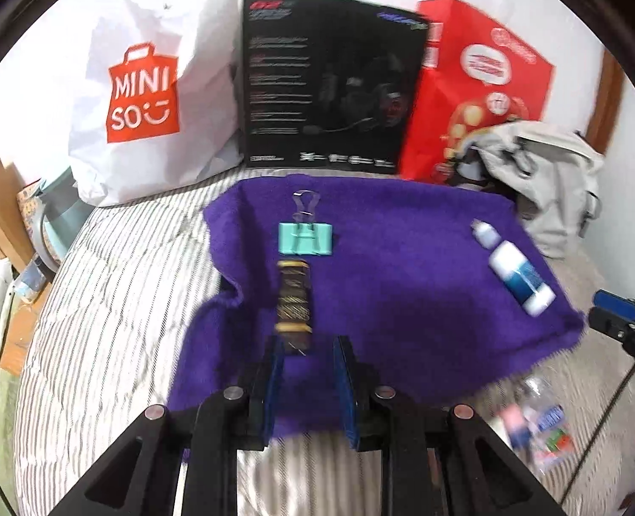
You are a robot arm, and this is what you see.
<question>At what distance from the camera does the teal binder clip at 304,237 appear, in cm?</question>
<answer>21.9cm.</answer>
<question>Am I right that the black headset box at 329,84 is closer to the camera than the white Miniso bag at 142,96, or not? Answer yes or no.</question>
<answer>No.</answer>
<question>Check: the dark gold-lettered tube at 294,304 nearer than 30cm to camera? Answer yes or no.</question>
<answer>Yes.</answer>
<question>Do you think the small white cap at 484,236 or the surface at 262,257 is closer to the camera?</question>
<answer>The surface at 262,257.</answer>
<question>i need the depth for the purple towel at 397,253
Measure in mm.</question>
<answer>236mm.</answer>
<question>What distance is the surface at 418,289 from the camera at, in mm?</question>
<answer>211mm.</answer>
